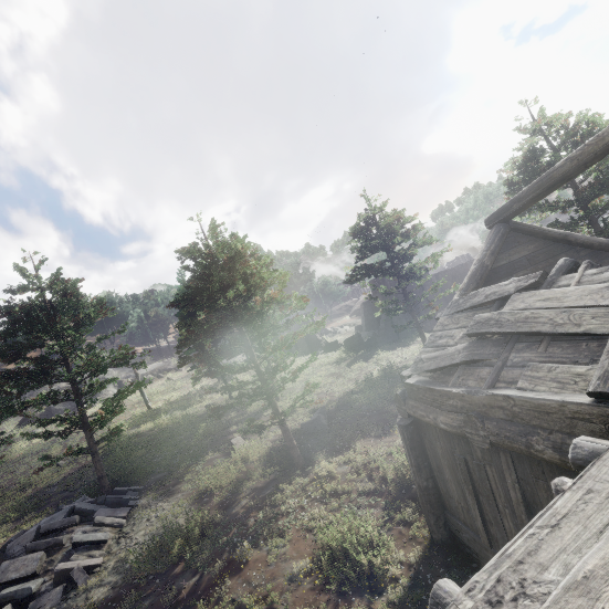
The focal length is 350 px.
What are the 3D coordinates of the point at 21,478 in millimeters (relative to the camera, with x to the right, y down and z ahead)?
(-17731, 10881, 21452)

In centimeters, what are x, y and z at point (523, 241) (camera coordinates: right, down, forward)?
(573, -165, 957)

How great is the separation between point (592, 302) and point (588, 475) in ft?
8.98

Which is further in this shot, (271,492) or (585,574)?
(271,492)

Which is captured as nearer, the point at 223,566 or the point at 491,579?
the point at 491,579

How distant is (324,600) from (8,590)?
396 inches

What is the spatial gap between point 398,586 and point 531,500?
369 centimetres

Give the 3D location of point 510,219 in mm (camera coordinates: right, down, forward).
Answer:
(5288, -2192, 9374)

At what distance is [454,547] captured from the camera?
7.77 metres

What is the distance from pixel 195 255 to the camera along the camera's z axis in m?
13.3

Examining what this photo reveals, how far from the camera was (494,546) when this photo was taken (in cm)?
633

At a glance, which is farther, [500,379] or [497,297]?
[497,297]

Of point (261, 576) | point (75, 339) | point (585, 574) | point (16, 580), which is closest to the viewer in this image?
point (585, 574)

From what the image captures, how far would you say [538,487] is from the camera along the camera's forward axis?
4937mm

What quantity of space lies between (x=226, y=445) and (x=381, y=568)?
10.8 meters

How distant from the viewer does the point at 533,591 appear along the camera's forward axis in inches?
96.6

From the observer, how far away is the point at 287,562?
8390 mm

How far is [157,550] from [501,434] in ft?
34.6

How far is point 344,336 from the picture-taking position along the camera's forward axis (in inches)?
1836

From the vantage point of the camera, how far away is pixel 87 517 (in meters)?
13.1

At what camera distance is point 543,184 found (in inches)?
314

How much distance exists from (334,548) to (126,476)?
12.9 meters

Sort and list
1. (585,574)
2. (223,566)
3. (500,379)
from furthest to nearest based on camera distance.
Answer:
(223,566) > (500,379) > (585,574)
